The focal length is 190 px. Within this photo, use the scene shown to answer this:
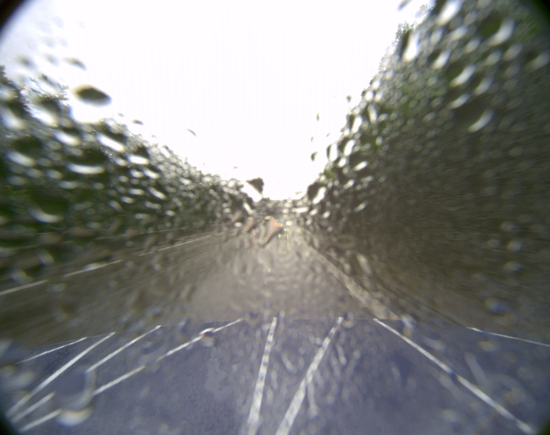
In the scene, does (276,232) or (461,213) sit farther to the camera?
(276,232)

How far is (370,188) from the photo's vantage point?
783cm

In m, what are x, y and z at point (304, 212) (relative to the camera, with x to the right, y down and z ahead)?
(4.67, -0.76, 31.20)

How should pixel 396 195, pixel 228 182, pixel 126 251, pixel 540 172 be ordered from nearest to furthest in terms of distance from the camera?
pixel 540 172, pixel 396 195, pixel 126 251, pixel 228 182

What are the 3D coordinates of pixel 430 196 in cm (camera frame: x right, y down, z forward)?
(363, -49, 456)

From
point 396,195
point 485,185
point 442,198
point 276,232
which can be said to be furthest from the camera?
point 276,232

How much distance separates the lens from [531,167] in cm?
270

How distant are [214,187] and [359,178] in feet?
183

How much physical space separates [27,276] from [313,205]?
20.6 meters

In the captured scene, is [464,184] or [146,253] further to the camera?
[146,253]

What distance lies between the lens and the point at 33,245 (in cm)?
1001

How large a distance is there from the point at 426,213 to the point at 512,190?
5.28 ft

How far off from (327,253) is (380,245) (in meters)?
2.91

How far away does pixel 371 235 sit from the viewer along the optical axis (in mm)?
6753

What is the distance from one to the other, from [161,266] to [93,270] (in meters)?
2.27

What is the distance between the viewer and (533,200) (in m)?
2.63

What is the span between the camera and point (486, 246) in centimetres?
309

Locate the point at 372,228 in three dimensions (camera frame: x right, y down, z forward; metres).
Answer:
(3.42, 0.38, 6.83)

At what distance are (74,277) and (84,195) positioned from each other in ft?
41.6

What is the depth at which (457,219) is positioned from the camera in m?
3.65

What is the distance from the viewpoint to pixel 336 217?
1132 cm

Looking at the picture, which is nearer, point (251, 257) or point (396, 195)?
point (396, 195)

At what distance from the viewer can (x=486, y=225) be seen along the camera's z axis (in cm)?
314
